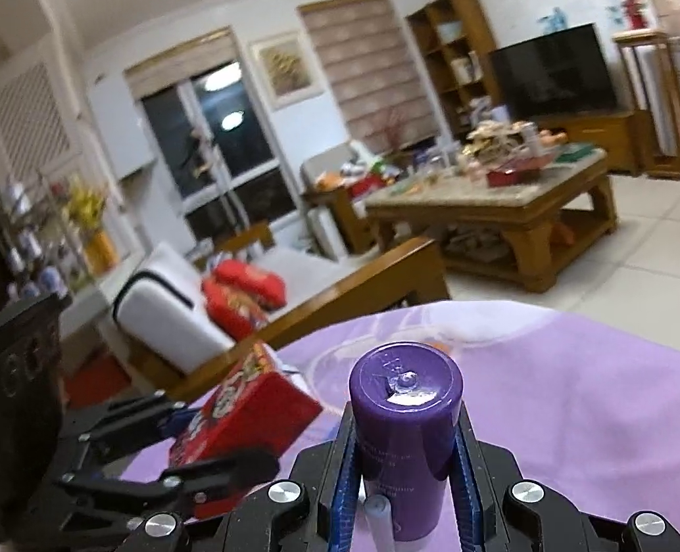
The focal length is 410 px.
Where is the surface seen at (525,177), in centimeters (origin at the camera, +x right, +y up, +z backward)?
(82.6, 47.1, -168.6)

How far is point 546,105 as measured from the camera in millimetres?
3021

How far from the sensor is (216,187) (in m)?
3.503

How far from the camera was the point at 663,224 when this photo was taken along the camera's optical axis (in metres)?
1.692

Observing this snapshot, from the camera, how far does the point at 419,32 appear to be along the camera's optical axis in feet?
12.784

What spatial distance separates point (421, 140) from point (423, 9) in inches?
59.52

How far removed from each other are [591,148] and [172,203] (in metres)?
3.194

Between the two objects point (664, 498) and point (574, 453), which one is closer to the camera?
point (664, 498)

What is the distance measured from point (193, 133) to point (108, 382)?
283.9 cm

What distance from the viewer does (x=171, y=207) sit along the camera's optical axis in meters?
3.375

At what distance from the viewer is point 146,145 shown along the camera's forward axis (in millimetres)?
2881

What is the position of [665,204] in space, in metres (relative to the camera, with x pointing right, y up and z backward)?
(1.921, 0.502, -1.862)

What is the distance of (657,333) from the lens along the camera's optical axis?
1096 mm

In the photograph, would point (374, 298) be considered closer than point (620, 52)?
Yes

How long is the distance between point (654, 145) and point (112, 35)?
4.628 m

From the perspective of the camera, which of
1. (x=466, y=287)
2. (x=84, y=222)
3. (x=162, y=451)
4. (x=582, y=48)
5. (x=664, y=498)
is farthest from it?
(x=582, y=48)

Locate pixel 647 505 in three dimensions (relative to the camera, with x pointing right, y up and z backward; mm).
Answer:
(157, -116, -141)

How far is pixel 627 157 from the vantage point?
241.8 cm

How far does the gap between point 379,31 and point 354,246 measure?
251.3 cm

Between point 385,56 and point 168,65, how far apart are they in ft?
7.215

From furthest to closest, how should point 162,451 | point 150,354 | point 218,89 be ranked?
point 218,89 → point 150,354 → point 162,451

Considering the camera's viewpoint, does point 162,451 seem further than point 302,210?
No

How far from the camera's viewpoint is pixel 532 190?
156.0 cm
